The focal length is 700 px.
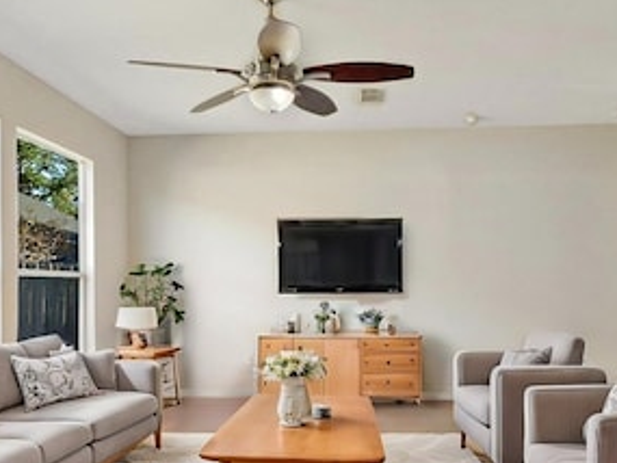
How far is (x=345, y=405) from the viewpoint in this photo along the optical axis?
437 cm

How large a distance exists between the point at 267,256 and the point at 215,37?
318cm

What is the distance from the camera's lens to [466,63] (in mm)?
5332

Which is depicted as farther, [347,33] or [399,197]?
[399,197]

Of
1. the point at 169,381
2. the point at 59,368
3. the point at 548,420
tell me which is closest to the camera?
the point at 548,420

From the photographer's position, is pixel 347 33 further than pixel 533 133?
No

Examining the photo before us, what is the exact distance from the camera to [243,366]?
740 centimetres

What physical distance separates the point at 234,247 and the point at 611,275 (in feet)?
13.0

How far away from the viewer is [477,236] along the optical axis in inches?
289

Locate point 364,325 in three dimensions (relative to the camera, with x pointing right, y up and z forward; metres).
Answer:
(0.59, -1.01, 7.26)

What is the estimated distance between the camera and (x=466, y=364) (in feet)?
16.9

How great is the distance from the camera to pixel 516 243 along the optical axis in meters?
7.30

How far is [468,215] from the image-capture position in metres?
7.36

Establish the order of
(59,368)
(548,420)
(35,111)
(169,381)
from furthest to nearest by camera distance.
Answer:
(169,381) → (35,111) → (59,368) → (548,420)

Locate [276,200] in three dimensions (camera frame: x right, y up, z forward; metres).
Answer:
(-0.35, 0.32, 7.53)

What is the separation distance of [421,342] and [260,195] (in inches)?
90.8

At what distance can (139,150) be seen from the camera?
7721 mm

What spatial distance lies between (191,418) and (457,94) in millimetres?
3704

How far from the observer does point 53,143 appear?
596 cm

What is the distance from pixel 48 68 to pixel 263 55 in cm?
234

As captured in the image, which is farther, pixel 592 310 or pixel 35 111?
pixel 592 310

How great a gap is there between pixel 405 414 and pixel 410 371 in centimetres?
58

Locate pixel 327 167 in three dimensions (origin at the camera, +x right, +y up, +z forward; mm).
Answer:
(207, 659, 7524)
